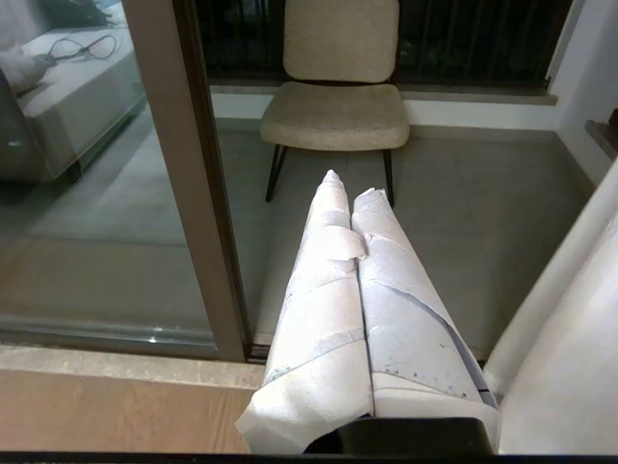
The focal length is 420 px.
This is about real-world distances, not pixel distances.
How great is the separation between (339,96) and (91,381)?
5.035 ft

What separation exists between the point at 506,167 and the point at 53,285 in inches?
80.94

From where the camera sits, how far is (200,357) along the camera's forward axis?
1336 millimetres

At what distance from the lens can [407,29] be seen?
2.174 meters

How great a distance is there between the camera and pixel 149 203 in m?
0.948

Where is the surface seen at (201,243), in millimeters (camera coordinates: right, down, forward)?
(-257, 28, 1001)

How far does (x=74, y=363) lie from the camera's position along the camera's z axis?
1325mm

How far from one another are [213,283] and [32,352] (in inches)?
29.44

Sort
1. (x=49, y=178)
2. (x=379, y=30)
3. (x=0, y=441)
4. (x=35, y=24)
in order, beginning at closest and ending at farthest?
(x=35, y=24) < (x=49, y=178) < (x=0, y=441) < (x=379, y=30)

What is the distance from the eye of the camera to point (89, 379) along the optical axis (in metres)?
1.285

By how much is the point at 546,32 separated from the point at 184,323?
2.213 m

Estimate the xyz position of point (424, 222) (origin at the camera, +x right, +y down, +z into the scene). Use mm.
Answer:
(511, -39, 1859)

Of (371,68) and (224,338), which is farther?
(371,68)

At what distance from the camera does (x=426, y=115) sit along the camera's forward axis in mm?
2405

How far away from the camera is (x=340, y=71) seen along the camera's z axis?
204.2 centimetres

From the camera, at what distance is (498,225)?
185.0cm

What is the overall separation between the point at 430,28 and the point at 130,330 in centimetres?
199.5

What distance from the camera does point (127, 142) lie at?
2.763ft

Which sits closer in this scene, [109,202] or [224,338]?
[109,202]

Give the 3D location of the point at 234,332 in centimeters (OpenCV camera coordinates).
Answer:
(-22.4, 30.1, 124.1)

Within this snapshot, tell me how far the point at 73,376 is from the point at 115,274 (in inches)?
16.52

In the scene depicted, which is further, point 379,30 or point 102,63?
point 379,30

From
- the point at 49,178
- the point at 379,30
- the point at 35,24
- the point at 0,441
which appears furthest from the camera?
the point at 379,30
